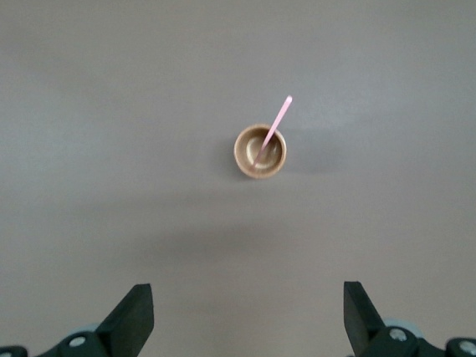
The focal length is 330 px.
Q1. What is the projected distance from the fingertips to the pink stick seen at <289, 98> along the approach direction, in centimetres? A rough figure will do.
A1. About 41cm.

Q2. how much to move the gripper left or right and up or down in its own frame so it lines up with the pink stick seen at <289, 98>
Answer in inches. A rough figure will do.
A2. It's 2in right and 5in up in the gripper's frame.

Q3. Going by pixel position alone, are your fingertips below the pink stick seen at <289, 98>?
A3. Yes.

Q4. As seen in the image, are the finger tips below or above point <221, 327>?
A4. In the image, the finger tips are above point <221, 327>.

